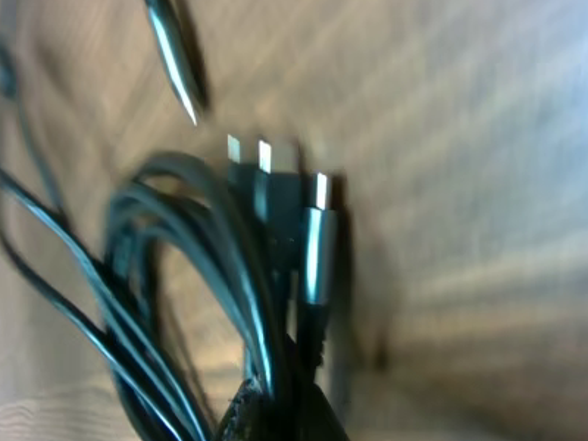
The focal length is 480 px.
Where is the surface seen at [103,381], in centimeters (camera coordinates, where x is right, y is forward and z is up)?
(-9.8, 24.3, -8.3)

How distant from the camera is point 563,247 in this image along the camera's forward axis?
0.08 metres

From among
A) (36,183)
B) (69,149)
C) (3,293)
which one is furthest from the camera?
(3,293)

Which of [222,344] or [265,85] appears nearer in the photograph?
[265,85]

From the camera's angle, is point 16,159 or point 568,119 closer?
point 568,119

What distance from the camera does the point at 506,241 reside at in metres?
0.08

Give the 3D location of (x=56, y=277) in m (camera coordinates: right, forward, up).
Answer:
(-0.135, 0.270, -0.032)

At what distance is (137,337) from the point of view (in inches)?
6.97

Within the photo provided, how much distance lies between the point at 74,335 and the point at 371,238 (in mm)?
223

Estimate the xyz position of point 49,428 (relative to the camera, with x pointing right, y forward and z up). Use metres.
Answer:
(-0.181, 0.346, -0.153)

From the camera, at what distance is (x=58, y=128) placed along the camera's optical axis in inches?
9.07

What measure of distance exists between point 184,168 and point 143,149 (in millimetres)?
47

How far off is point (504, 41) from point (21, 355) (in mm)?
411

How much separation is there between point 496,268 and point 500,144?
0.071 ft

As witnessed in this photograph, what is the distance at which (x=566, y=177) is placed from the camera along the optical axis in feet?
0.24

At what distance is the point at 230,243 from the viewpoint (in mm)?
103

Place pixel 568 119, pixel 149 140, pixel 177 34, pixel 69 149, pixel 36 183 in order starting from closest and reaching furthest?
pixel 568 119 → pixel 177 34 → pixel 149 140 → pixel 69 149 → pixel 36 183

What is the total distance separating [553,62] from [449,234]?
1.31 inches

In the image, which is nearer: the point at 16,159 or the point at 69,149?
the point at 69,149

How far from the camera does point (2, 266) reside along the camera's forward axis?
36.9 cm

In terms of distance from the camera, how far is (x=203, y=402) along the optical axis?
0.17 metres

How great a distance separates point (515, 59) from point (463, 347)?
0.05m

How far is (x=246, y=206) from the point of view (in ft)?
0.37
